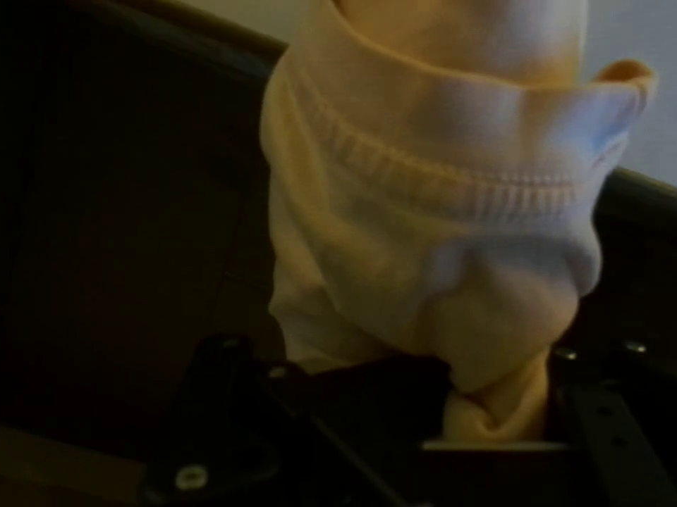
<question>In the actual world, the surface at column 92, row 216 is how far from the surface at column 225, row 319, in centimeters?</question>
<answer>About 13.0 cm.</answer>
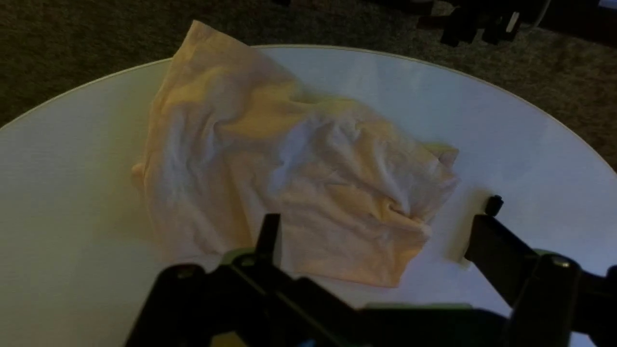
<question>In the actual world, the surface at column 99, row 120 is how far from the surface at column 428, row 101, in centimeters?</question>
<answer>About 39.9 cm.</answer>
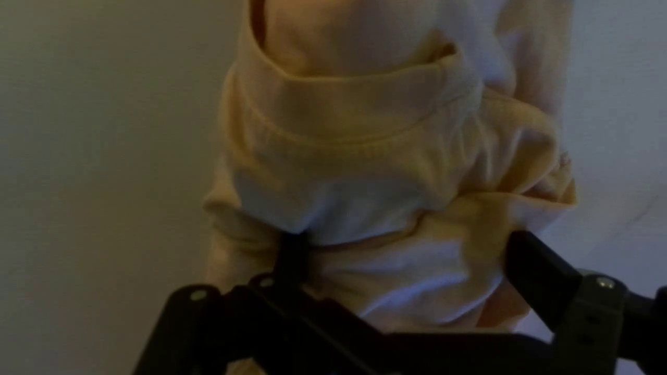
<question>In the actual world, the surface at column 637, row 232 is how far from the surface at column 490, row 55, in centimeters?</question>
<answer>About 12.6 cm.</answer>
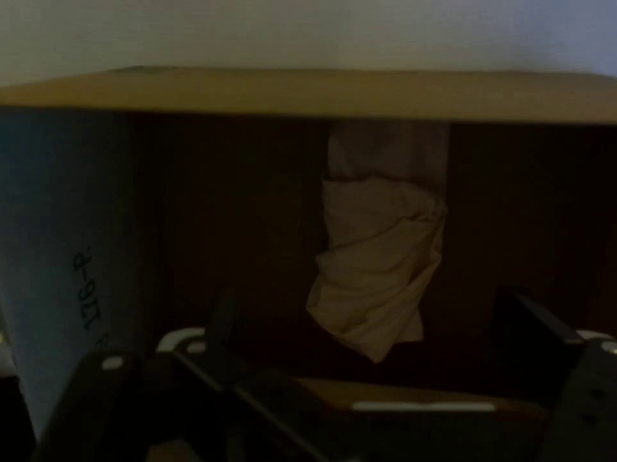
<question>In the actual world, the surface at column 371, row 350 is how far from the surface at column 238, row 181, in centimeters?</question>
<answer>About 24.8 cm.</answer>
